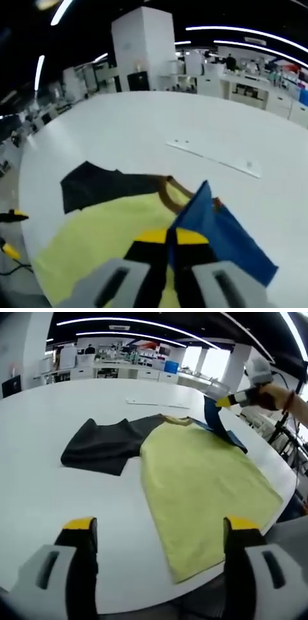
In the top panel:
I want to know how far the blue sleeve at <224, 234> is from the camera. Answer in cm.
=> 18.0 centimeters
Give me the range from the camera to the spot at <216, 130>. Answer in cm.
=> 44.6 centimeters
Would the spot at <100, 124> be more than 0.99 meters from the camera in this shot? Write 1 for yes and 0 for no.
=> 0
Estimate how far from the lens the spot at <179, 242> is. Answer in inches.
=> 3.1 inches
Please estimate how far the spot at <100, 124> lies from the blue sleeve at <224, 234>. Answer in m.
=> 0.699 meters
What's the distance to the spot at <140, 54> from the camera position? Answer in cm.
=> 222.7 centimeters
